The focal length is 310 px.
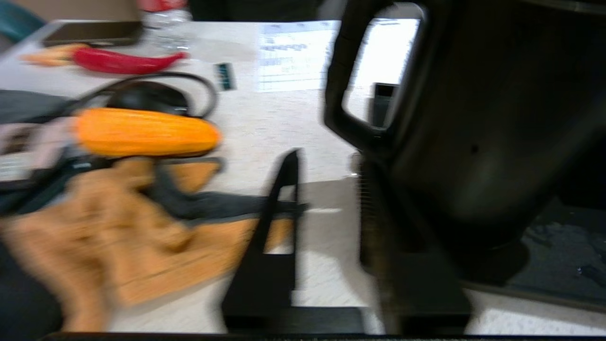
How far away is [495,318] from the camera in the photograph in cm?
24.3

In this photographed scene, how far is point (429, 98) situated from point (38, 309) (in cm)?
28.4

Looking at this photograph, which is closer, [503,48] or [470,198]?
[503,48]

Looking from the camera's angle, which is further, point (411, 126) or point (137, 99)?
point (137, 99)

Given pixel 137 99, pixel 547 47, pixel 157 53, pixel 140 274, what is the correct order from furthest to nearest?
pixel 157 53
pixel 137 99
pixel 140 274
pixel 547 47

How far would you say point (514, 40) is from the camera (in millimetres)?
157

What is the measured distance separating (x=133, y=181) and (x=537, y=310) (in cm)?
34.8

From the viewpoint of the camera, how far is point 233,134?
360 mm

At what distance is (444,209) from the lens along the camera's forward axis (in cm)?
24.4

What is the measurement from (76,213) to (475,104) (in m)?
0.286

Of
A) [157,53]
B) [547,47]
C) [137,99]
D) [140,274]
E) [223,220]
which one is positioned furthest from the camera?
[157,53]

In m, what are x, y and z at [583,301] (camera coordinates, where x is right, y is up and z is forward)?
(0.223, -0.101, 0.242)

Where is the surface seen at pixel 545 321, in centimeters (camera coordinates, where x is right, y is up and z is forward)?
(19.2, -11.7, 24.2)

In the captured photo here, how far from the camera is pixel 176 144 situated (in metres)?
0.299

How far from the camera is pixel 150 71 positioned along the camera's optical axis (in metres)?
0.438

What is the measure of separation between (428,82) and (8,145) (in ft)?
1.103

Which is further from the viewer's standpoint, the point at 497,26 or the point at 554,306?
the point at 554,306

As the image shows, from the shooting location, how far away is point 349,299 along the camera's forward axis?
251 millimetres

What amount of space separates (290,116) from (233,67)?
0.476 ft

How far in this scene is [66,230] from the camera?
0.714ft

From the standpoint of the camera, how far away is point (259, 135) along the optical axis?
0.356 m

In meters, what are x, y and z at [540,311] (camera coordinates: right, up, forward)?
(0.191, -0.110, 0.246)
